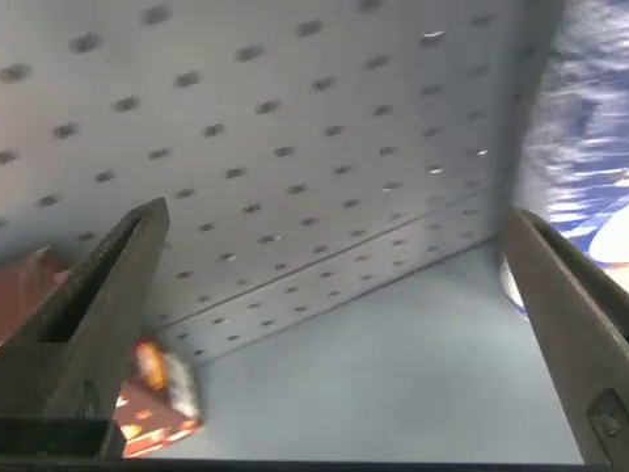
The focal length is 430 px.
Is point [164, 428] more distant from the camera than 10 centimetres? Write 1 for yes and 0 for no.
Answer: 1
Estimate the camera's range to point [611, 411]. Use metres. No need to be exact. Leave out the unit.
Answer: 0.08
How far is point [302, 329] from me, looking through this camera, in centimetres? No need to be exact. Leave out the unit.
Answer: 31
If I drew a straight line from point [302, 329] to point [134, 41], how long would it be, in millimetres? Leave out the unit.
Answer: 215
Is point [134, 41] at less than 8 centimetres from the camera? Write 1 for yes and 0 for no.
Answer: 0
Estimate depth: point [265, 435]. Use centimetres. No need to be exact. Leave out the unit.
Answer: 26
